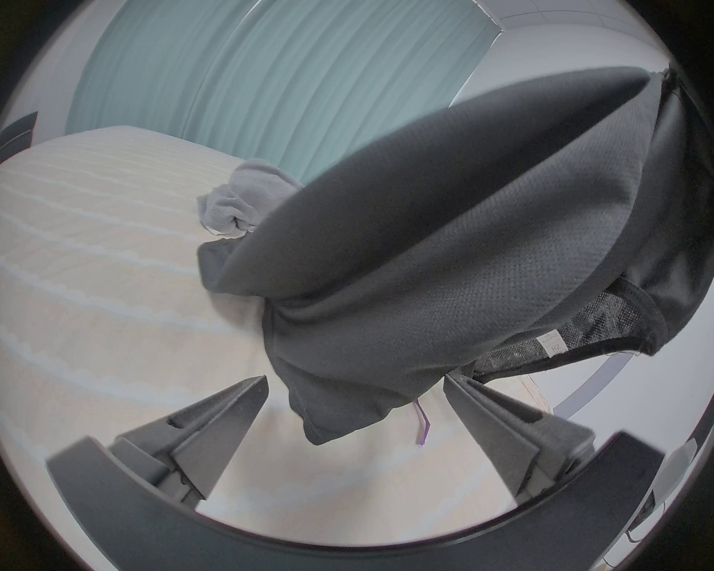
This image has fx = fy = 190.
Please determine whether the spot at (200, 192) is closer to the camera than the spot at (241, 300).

no

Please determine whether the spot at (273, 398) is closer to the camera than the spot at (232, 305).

yes

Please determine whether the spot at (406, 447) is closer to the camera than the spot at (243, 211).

yes

